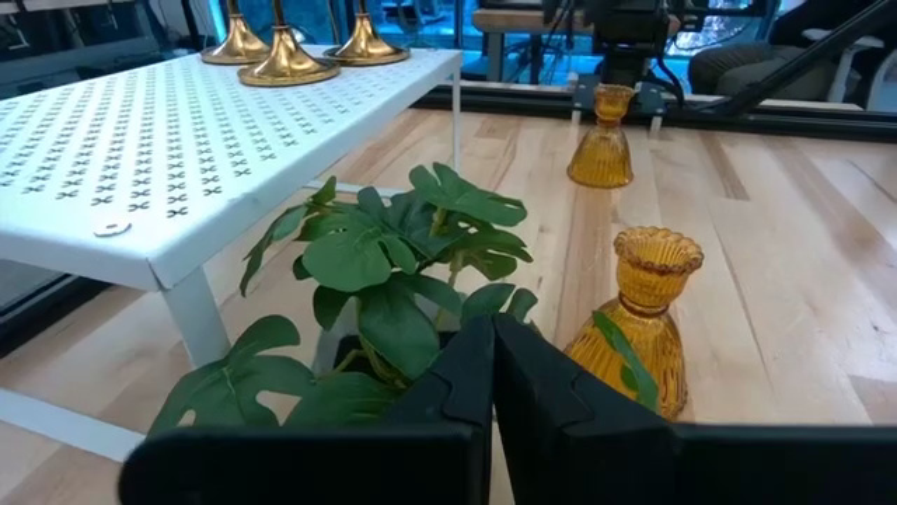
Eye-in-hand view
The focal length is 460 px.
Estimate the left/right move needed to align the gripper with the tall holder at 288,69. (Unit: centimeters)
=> Left 11.6 centimeters.
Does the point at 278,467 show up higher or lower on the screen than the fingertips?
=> Lower.
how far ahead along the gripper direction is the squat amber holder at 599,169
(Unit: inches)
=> 15.1 inches.
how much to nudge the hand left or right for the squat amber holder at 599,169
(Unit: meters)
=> Right 0.144 meters.
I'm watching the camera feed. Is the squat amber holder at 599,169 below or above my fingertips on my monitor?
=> Above.
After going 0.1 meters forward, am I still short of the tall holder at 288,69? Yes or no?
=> Yes.
